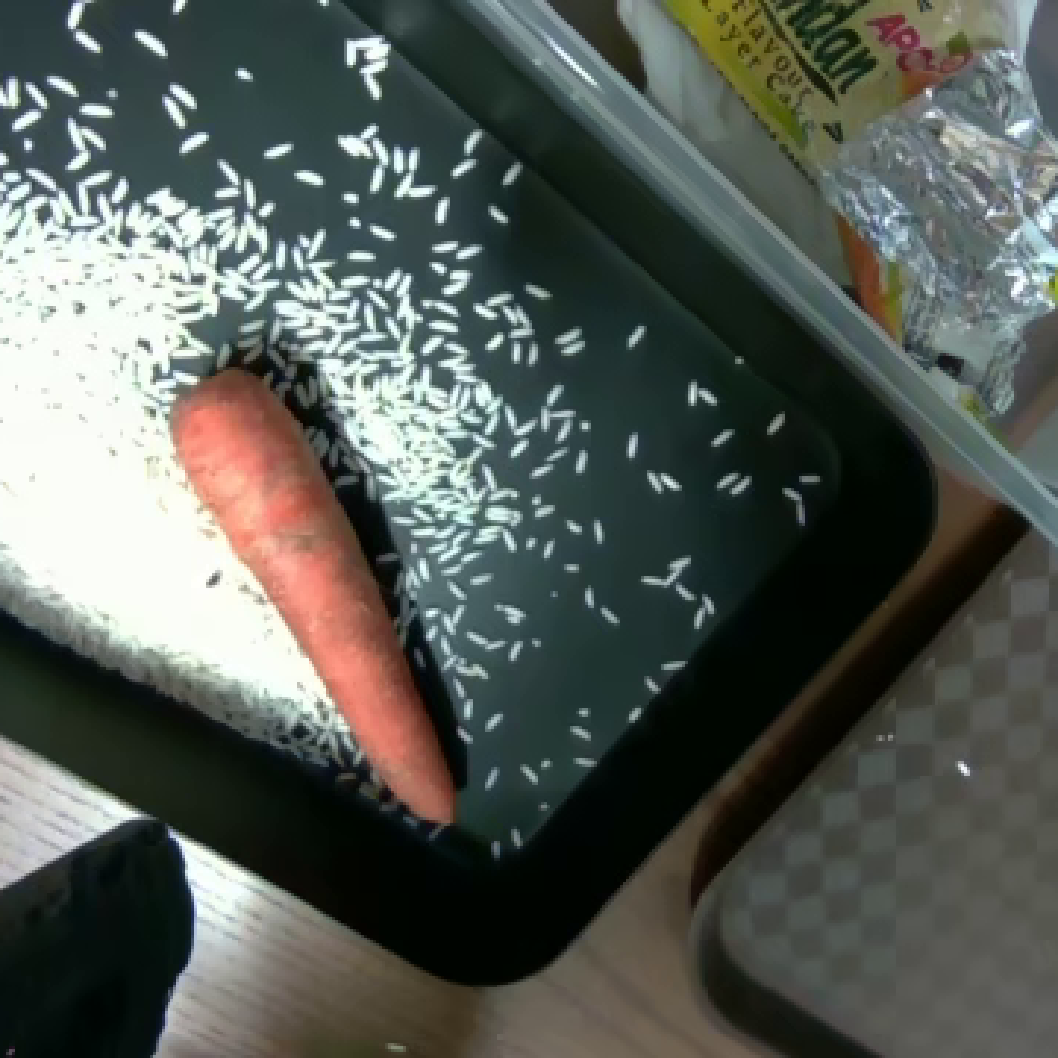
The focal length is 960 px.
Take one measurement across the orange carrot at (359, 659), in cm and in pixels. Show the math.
Real size: about 13.3 cm
Endpoints: (206, 384), (448, 820)
Apparent size = sqrt((448 - 206)^2 + (820 - 384)^2) = 499 px
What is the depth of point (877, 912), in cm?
32.0
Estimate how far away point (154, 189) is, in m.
0.223
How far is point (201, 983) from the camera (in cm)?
29.2
